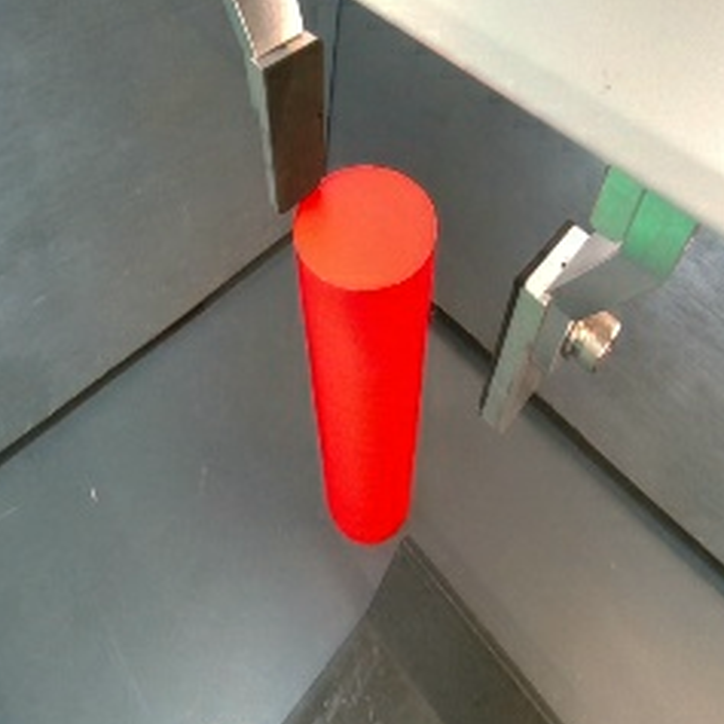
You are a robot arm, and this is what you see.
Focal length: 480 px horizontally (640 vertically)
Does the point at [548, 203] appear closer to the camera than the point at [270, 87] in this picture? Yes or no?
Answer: No.
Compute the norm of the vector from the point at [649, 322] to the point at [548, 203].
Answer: Approximately 8.0 cm.
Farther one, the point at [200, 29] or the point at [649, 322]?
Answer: The point at [200, 29].
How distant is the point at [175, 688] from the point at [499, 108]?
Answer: Approximately 32.2 cm.
